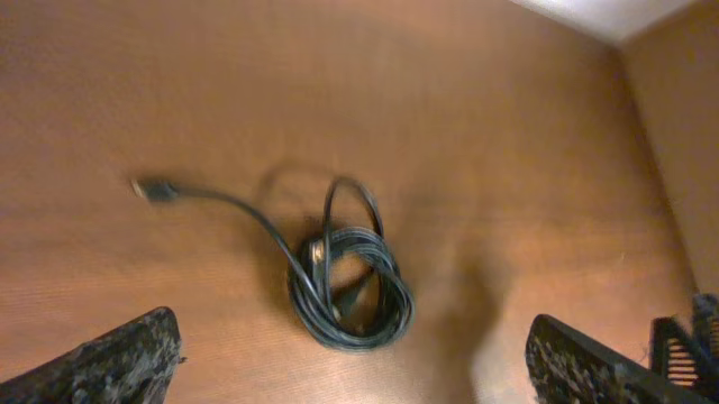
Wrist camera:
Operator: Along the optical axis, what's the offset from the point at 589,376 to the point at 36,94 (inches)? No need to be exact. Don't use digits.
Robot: seven inches
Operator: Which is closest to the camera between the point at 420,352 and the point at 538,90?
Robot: the point at 420,352
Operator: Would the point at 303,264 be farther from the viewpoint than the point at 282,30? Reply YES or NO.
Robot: NO
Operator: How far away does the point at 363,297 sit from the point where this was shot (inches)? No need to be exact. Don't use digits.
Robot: thirteen inches
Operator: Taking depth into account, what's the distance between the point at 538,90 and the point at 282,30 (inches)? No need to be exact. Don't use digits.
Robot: seventeen inches
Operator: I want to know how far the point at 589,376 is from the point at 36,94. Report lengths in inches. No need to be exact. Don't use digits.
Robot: thirteen inches
